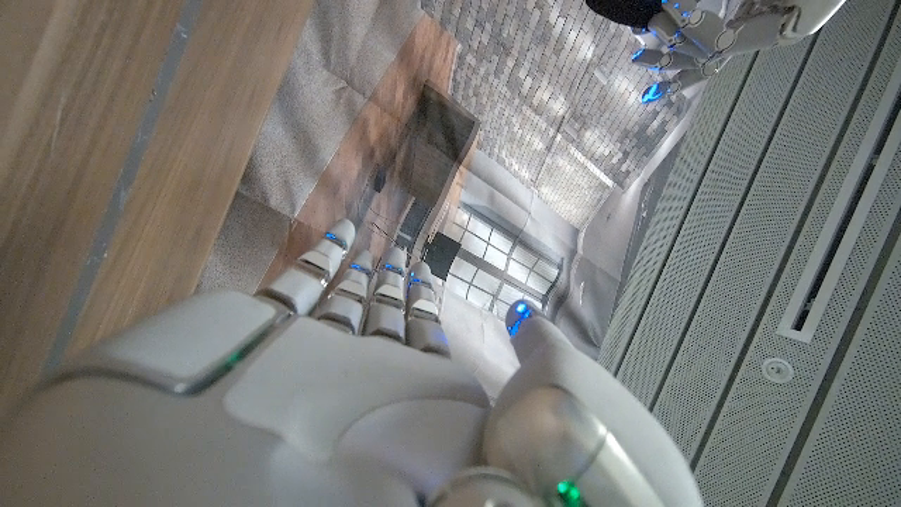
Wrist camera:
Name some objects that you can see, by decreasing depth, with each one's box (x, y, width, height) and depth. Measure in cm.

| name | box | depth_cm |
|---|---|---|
| white framed window | [443, 208, 117, 112] | 65.1 |
| black monitor | [424, 232, 36, 48] | 60.4 |

